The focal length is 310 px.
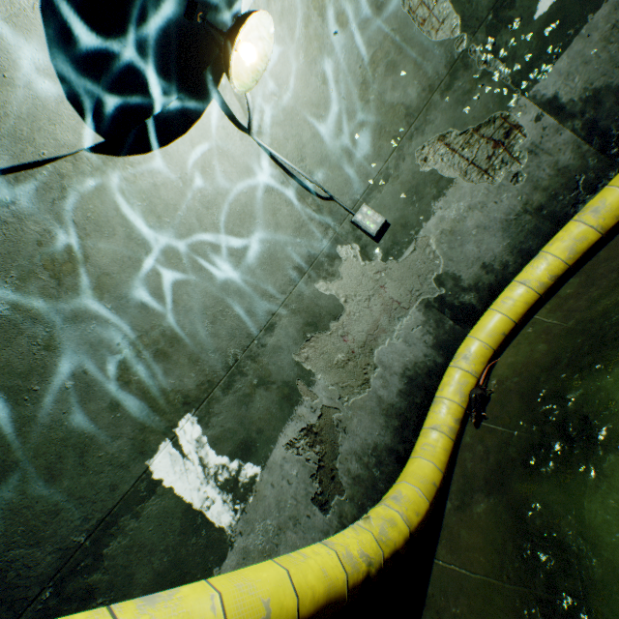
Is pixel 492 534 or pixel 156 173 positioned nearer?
pixel 156 173

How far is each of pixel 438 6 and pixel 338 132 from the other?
167cm

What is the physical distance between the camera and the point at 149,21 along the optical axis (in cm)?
189

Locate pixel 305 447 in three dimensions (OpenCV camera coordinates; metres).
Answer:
(-0.05, 1.57, 3.53)

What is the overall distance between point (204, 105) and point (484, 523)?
485cm

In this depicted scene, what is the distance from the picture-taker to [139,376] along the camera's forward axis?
285 centimetres

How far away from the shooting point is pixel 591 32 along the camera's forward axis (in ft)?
11.5

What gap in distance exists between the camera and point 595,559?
7.83 feet

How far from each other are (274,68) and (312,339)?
3.06 m

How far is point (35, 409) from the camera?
2.18 metres

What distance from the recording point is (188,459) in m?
2.87

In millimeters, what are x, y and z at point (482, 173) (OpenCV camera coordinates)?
(2342, -1844, 4199)

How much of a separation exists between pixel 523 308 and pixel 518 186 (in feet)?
5.39

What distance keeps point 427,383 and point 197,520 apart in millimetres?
3248

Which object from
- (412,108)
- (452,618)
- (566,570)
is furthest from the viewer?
(412,108)

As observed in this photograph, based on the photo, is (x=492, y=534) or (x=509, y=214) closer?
(x=492, y=534)

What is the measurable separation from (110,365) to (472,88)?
5.13m

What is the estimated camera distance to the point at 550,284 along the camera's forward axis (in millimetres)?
3988

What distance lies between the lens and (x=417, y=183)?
431 cm

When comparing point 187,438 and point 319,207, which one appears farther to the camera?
point 319,207

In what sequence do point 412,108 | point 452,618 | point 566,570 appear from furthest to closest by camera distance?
point 412,108 > point 452,618 > point 566,570

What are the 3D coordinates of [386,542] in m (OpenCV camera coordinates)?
(0.63, 1.92, 2.55)

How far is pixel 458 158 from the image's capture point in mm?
4188
